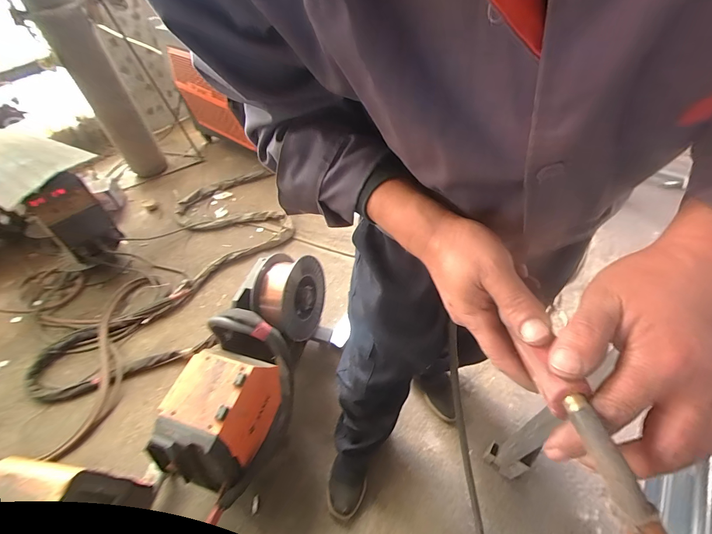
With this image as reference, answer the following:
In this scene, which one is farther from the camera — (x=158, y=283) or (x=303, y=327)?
(x=158, y=283)

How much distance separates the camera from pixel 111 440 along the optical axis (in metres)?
1.106

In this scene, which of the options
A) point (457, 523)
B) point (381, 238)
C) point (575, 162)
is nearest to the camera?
point (575, 162)

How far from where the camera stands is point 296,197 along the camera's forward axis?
357 millimetres

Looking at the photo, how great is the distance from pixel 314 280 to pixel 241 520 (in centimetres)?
71.1

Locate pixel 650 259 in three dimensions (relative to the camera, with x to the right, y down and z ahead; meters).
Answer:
(0.185, -0.005, 0.210)

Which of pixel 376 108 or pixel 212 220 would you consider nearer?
pixel 376 108

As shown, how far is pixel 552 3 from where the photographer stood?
0.144 m

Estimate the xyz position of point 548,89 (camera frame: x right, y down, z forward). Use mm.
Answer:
(97, -90, 168)

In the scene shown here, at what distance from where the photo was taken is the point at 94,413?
1176mm

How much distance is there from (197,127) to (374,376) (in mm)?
2501

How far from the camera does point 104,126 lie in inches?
88.68

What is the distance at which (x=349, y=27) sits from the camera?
179mm

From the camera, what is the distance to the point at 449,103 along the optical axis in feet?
0.671

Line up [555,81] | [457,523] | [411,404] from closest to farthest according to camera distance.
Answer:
1. [555,81]
2. [457,523]
3. [411,404]

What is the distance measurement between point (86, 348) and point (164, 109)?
169.0cm

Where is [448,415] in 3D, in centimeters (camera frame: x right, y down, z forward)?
(28.8, 46.3, 103.9)

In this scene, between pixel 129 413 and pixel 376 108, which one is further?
pixel 129 413

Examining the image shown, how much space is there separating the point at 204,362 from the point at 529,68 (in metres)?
0.898

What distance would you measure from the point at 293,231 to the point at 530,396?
1.211m

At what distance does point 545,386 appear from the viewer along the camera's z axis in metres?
0.204

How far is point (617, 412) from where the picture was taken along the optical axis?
0.609 feet

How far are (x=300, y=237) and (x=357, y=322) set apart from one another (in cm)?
105.5
